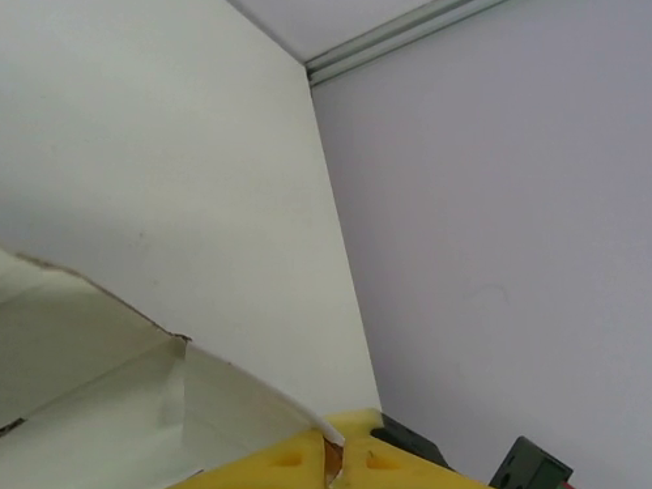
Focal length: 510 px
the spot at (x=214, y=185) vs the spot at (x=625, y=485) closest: spot at (x=214, y=185)
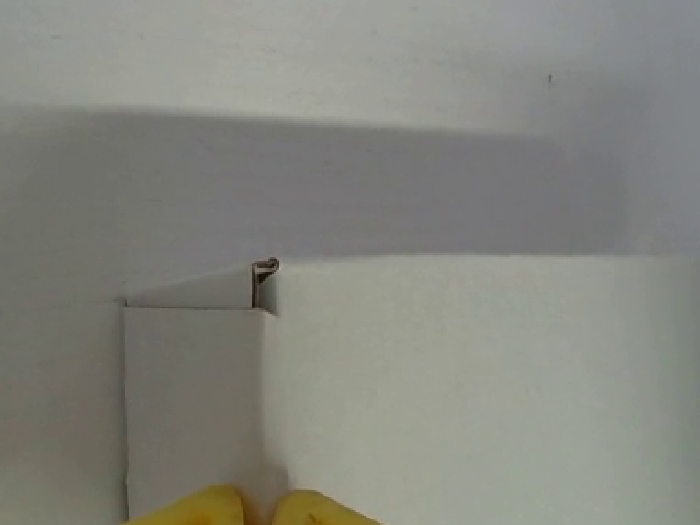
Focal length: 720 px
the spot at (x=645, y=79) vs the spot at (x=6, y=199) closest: spot at (x=6, y=199)
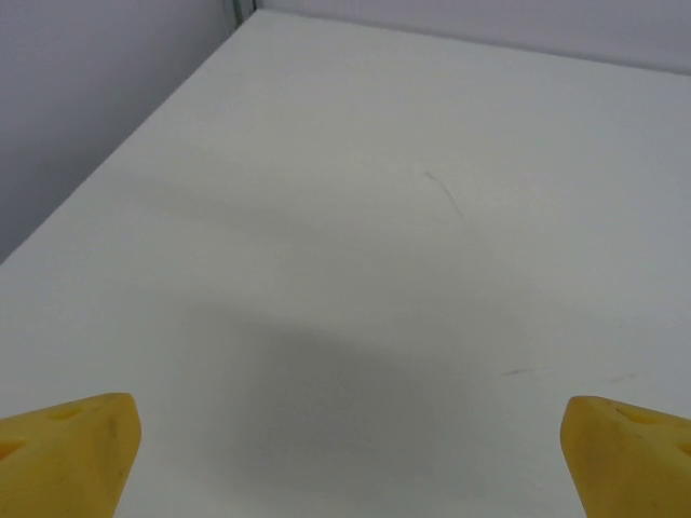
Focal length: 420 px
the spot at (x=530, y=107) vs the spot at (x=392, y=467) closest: spot at (x=392, y=467)
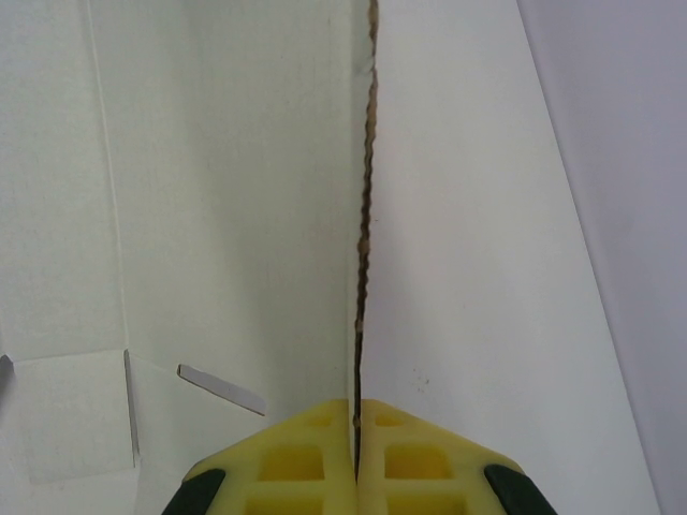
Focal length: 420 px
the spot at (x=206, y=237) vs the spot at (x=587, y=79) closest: spot at (x=206, y=237)
